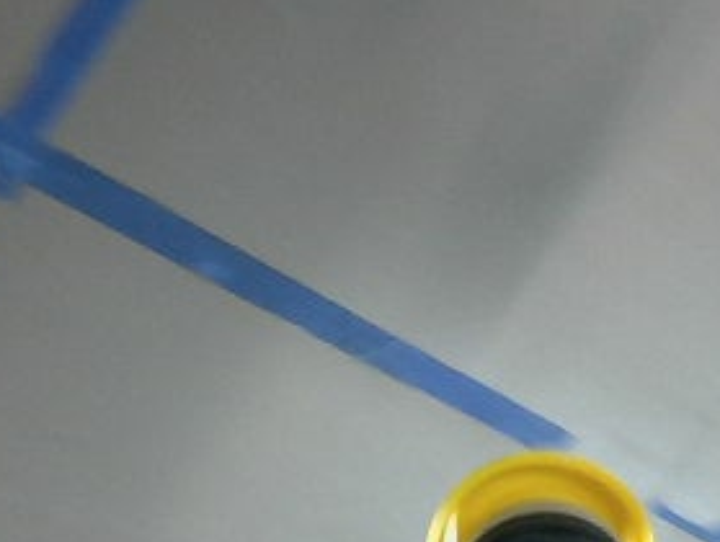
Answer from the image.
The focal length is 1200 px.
**Find the depth of the spot at (x=148, y=311). I need it in cm.**
28.3 centimetres

**What's the depth of the spot at (x=685, y=55) in this frame (cm)?**
32.0 centimetres

**which of the spot at (x=205, y=68) and the spot at (x=638, y=101) does the camera see from farther away**
the spot at (x=638, y=101)

**How much distance separates the camera from the spot at (x=194, y=316) (cm)?**
28.9 centimetres

**Depth reading at the spot at (x=522, y=365) (cm)?**
33.8 centimetres

**What is the true 3D distance from the spot at (x=638, y=101) to the spot at (x=148, y=311) (cm)?**
14.0 centimetres

**What's the as-the-crow-flies distance from the spot at (x=522, y=365) to the spot at (x=685, y=55) (cm)?**
9.6 centimetres

